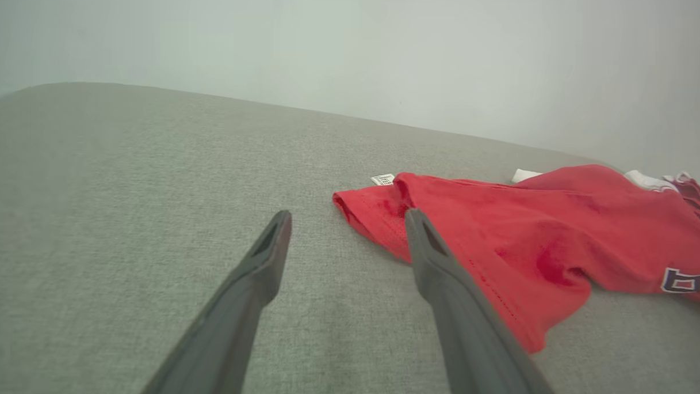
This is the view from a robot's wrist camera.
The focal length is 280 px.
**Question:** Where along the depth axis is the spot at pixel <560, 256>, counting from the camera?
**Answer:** ~209 millimetres

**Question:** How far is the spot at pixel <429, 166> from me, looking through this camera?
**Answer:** ~325 millimetres

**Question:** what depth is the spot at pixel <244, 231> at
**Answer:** ~189 millimetres

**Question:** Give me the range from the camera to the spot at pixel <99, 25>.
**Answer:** ~446 millimetres

